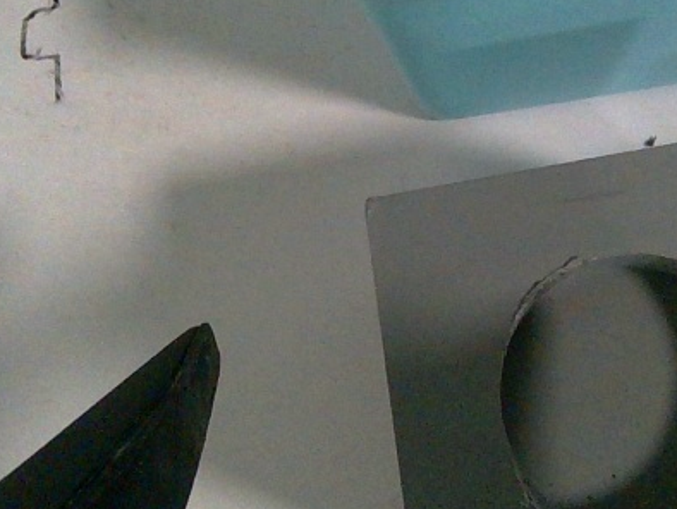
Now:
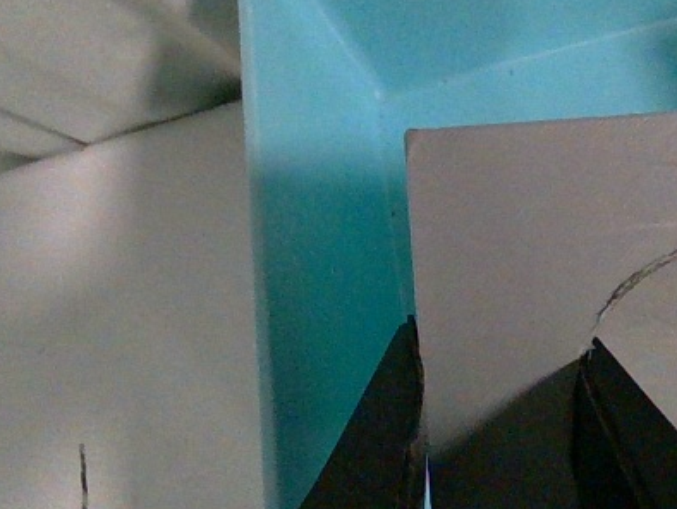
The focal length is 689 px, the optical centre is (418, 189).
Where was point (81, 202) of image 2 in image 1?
out of view
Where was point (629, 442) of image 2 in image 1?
on the gripper
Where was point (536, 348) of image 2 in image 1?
moved
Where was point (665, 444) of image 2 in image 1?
on the gripper
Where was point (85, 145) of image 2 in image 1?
out of view
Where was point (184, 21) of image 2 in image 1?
out of view
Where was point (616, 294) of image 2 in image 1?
moved
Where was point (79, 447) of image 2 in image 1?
out of view
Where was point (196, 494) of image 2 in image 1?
out of view
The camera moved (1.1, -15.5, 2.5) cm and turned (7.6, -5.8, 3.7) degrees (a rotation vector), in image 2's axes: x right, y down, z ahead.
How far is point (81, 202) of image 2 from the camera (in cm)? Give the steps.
Match in image 1: out of view, so can't triangulate
Depth ≈ 31.0 cm
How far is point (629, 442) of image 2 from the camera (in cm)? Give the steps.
Match in image 1: it moves with the camera, so can't triangulate
Depth ≈ 7.5 cm
